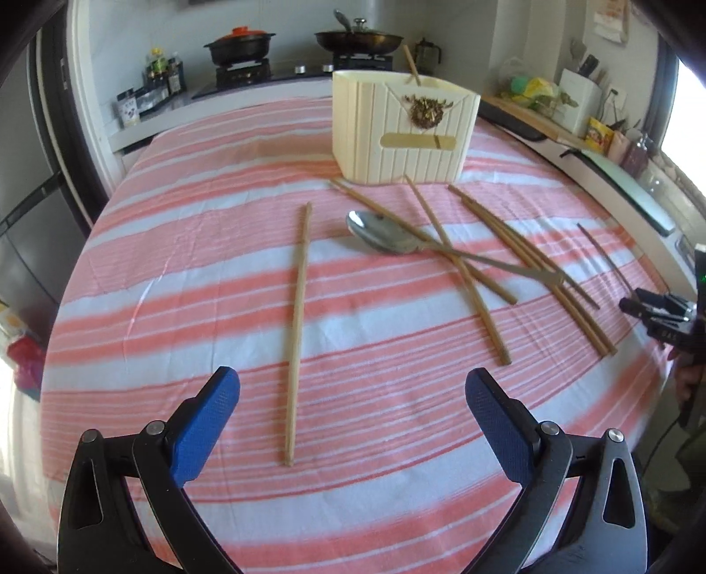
Tell me the distance from the camera to the point at column 411, row 187.
[a] 286mm
[b] 194mm
Answer:
a
Tell me the distance from the camera to the point at column 358, row 516.
[a] 194mm
[b] 348mm
[c] 108mm
Answer:
c
Tell me the distance from the camera to the point at column 513, row 353.
[a] 172mm
[b] 676mm
[c] 87mm
[d] 341mm
Answer:
a
